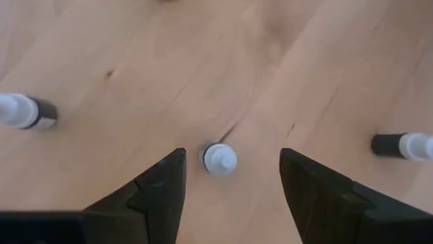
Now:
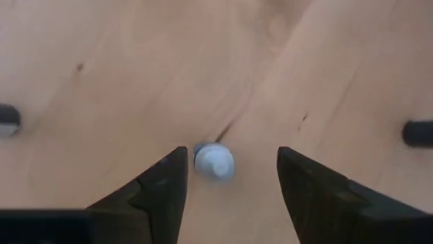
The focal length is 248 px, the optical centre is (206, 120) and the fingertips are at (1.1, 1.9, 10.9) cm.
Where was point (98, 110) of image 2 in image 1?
[122, 110]
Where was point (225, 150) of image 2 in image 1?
[230, 148]
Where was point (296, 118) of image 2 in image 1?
[285, 126]
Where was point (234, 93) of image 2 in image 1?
[236, 102]
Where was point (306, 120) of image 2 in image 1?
[294, 129]
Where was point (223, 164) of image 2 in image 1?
[229, 160]
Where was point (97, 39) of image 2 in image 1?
[125, 50]
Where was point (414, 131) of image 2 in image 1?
[379, 142]
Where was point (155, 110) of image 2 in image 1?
[169, 113]
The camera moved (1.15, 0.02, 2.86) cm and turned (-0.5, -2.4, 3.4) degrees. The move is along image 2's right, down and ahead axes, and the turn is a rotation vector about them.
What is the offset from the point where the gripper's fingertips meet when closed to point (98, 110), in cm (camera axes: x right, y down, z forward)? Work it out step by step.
Match in image 1: (122, 110)
Lens distortion: small
Without the rotation = (122, 110) rotated by (0.5, 2.4, -3.4) degrees = (133, 113)
Disparity in x = 133 - 98 = 35 px
Pixels from centre = 133 - 206 = -73 px
Depth = (focal length × move right - pixels from centre × move ahead) / disparity = (248 × 1.15 - (-73) × 2.86) / 35 = (285.2 - (-208.78)) / 35 = 493.98 / 35 = 14.1 cm
Right of the camera = (x - centre x) × depth / focal length = (98 - 206) × 14.1 / 248 = -6.1 cm
Down from the camera = (y - centre y) × depth / focal length = (110 - 120) × 14.1 / 248 = -0.6 cm
Offset = (right, down, depth) - fingertips = (-6.1, -0.6, 14.1) - (1.1, 1.9, 10.9) = (-7.2, -2.5, 3.2) cm
Between the fingers? no
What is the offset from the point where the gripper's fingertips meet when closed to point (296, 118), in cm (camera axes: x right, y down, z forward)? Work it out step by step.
Match in image 1: (285, 126)
Lens distortion: small
Without the rotation = (285, 126) rotated by (0.5, 2.4, -3.4) degrees = (297, 119)
Disparity in x = 297 - 296 = 1 px, too small to triangulate
Depth by eye ≈ 14.8 cm
Right of the camera = (x - centre x) × depth / focal length = (296 - 206) × 14.8 / 248 = 5.4 cm
Down from the camera = (y - centre y) × depth / focal length = (118 - 120) × 14.8 / 248 = -0.1 cm
Offset = (right, down, depth) - fingertips = (5.4, -0.1, 14.8) - (1.1, 1.9, 10.9) = (4.3, -2.0, 3.9) cm
Between the fingers? no
